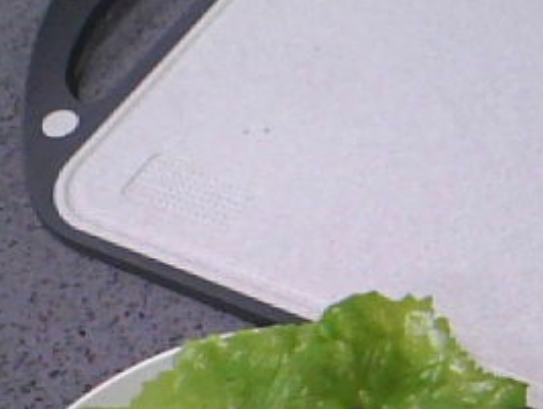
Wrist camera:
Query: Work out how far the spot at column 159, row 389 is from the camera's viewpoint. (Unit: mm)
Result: Approximately 304 mm
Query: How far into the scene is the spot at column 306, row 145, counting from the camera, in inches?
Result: Approximately 15.6 in
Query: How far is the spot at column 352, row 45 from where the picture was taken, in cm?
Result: Approximately 43.3 cm
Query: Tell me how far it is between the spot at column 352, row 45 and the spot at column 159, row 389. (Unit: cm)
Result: Approximately 19.2 cm
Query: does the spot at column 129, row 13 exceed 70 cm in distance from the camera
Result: No
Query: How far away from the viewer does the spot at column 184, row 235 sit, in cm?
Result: Approximately 37.3 cm
